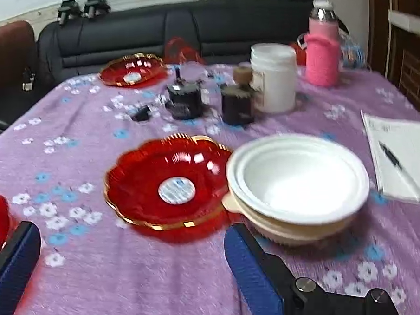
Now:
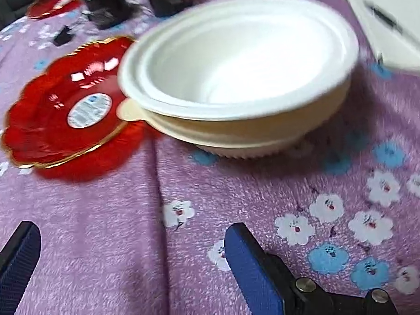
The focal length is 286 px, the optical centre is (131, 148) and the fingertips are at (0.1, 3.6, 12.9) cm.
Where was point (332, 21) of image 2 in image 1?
[357, 167]
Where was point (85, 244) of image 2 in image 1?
[180, 285]
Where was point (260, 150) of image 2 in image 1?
[299, 241]
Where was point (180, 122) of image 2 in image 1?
[261, 216]
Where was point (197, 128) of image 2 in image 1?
[268, 221]
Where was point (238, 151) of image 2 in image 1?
[287, 240]
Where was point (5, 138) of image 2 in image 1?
[108, 195]
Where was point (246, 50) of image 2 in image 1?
[298, 174]
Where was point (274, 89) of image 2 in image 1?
[315, 208]
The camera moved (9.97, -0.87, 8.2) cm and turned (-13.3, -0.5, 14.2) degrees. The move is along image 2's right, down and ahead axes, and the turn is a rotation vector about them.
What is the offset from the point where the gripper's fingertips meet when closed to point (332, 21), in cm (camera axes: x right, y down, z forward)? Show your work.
Match in image 1: (357, 167)
Lens distortion: too large to triangulate
Estimated depth ~ 13.6 cm
Right of the camera ~ 12.9 cm
Down from the camera ~ -8.1 cm
From the fingertips = (right, down, depth) - fingertips = (12.9, -8.1, 13.6) - (0.1, 3.6, 12.9) = (12.8, -11.7, 0.7) cm
Would the fingertips close on that exact spot? no
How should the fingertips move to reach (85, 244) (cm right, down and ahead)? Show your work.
Match in image 1: (180, 285)
Lens distortion: too large to triangulate
Estimated depth ~ 17.5 cm
Right of the camera ~ -2.9 cm
Down from the camera ~ 6.2 cm
From the fingertips = (right, down, depth) - fingertips = (-2.9, 6.2, 17.5) - (0.1, 3.6, 12.9) = (-3.0, 2.6, 4.6) cm
Would the fingertips close on that exact spot? no
